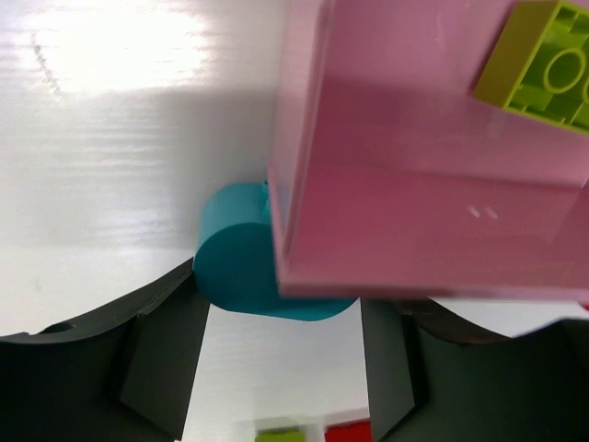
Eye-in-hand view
I need to know if pixel 110,240 is closer than 9 inches to the camera. Return a boolean. Answer: true
how far away is pixel 211,193 from the camera in this shot
Tell me briefly. Answer: Looks like 5.8 inches.
Who is nearer to the camera, pixel 182,267 or pixel 385,407? Tell me briefly. Answer: Pixel 385,407.
